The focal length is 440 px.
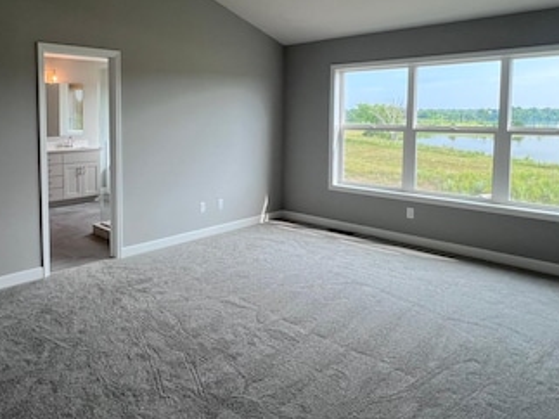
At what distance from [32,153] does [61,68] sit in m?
3.60

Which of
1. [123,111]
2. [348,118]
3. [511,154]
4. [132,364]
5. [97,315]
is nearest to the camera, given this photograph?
[132,364]

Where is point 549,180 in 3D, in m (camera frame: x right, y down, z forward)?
(2.47, -0.33, 4.79)

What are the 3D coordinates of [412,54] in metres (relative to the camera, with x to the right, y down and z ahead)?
(1.43, -1.77, 5.15)

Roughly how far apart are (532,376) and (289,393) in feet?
4.60

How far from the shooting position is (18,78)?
3256 mm

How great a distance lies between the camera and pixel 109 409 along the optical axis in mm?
2242

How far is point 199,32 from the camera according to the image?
4.75m

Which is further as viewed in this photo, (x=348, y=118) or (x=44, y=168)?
(x=348, y=118)

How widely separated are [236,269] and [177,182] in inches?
48.7

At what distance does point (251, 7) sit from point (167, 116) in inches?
66.0

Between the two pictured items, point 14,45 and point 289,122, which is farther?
point 289,122

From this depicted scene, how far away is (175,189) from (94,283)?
4.78ft

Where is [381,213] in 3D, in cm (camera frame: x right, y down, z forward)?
(114, 0, 570)

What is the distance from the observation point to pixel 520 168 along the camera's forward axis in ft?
16.1

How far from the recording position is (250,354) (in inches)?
113

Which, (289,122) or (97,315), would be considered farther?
(289,122)

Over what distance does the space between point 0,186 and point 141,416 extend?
228 cm

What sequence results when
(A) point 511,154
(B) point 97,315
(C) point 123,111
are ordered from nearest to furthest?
(B) point 97,315 < (C) point 123,111 < (A) point 511,154

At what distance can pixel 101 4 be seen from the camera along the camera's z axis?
12.2 ft

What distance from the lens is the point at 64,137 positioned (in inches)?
260

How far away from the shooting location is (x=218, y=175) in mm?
5349

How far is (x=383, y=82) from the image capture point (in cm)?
552
